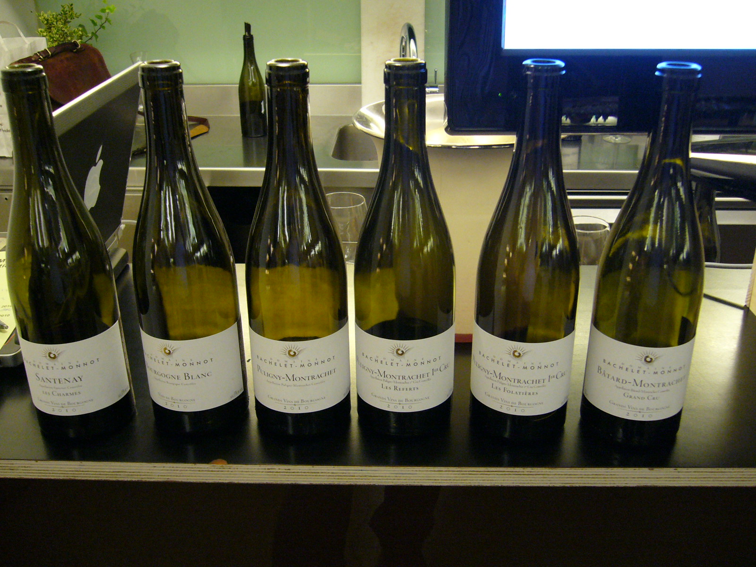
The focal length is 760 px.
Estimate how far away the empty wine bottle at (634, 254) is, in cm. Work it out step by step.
Endpoints: (676, 62), (629, 445)
True span ~ 30.0 cm
Span in the image = sqrt((676 - 629)**2 + (445 - 62)**2) = 386 px
Distance = focal length * true span / span in the image = 760 * 30.0 / 386 = 59.1 cm
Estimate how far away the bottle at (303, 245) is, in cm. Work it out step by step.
Endpoints: (288, 58), (300, 436)
True span ~ 30.1 cm
Span in the image = sqrt((300 - 288)**2 + (436 - 58)**2) = 378 px
Distance = focal length * true span / span in the image = 760 * 30.1 / 378 = 60.5 cm
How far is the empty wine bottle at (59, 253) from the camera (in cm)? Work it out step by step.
Endpoints: (17, 64), (92, 437)
True span ~ 30.3 cm
Span in the image = sqrt((92 - 17)**2 + (437 - 64)**2) = 380 px
Distance = focal length * true span / span in the image = 760 * 30.3 / 380 = 60.6 cm
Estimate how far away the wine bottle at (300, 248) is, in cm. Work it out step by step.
Endpoints: (285, 57), (305, 436)
True span ~ 30.3 cm
Span in the image = sqrt((305 - 285)**2 + (436 - 57)**2) = 380 px
Distance = focal length * true span / span in the image = 760 * 30.3 / 380 = 60.6 cm
